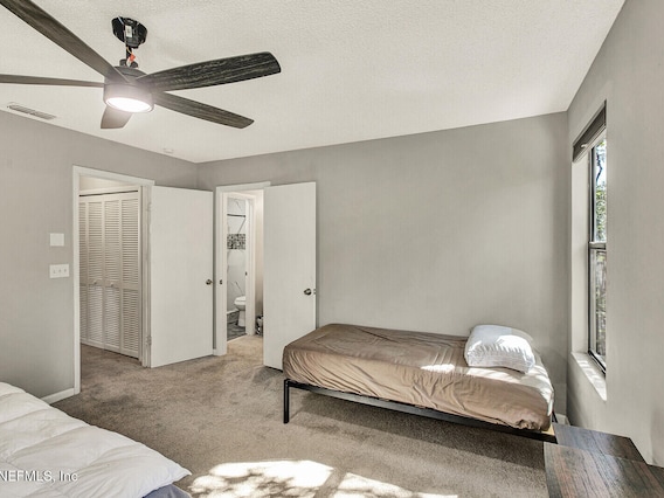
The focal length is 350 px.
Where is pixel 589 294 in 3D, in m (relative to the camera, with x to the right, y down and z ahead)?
(1.93, 0.34, 2.66)

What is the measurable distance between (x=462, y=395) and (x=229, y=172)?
11.9 feet

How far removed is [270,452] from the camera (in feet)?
7.87

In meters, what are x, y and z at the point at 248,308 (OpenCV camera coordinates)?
(-1.35, 0.95, 5.60)

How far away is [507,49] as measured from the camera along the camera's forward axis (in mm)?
1963

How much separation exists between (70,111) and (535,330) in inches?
169

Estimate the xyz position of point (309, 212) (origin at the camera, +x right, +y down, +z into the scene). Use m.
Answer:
(-0.25, -0.41, 3.87)

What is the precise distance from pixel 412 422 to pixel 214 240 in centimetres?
315

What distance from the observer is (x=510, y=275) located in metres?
3.07

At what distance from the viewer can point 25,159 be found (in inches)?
117

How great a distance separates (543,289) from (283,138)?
2.78 m

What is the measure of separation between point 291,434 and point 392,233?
2.01 m

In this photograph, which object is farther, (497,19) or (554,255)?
(554,255)

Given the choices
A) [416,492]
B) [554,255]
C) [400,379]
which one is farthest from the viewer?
[554,255]

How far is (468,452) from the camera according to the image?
2434 millimetres

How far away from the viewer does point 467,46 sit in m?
1.93

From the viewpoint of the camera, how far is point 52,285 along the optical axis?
317cm

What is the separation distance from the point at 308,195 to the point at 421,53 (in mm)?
2089

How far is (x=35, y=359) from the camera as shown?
10.0 feet

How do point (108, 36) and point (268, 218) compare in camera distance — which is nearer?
point (108, 36)

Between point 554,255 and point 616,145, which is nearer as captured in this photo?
point 616,145

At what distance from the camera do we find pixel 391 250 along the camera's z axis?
3533mm

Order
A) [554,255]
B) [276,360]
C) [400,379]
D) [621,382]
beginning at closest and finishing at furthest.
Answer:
[621,382] < [400,379] < [554,255] < [276,360]
